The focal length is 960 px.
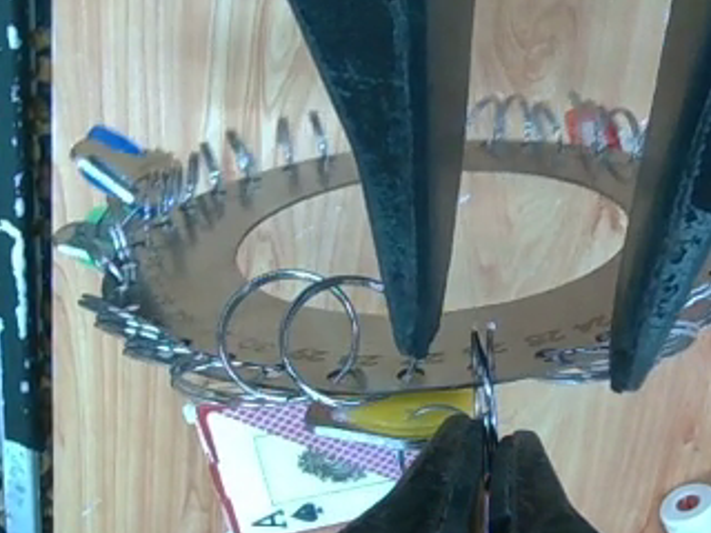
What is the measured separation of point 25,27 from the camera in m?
0.350

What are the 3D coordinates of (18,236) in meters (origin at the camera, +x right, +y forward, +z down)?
(-0.117, 0.367, -0.010)

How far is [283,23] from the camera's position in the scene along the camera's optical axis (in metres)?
0.344

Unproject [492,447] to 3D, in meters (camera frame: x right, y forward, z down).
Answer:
(0.019, 0.131, 0.025)

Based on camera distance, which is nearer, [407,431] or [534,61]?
[407,431]

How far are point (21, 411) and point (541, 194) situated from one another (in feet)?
0.709

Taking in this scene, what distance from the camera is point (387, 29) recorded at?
95 millimetres

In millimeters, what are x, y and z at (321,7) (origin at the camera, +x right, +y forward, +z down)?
(-3, 95, -25)

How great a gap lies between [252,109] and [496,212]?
96mm

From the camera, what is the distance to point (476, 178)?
36.1cm

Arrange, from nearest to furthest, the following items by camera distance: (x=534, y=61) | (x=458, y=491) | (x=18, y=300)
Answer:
(x=458, y=491), (x=534, y=61), (x=18, y=300)

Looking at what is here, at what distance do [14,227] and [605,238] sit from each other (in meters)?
0.217

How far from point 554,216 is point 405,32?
28.0cm

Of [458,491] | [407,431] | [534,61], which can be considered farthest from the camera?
[534,61]

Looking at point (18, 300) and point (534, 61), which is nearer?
point (534, 61)

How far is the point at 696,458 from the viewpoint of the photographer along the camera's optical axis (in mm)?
402

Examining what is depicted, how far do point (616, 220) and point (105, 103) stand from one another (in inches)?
7.51

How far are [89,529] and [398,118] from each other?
0.346m

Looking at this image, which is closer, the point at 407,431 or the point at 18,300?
the point at 407,431

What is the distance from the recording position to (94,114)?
0.354 m

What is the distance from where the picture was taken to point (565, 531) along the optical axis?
0.305ft

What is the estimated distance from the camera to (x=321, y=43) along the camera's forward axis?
0.324 ft

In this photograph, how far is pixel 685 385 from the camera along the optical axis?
0.390 metres
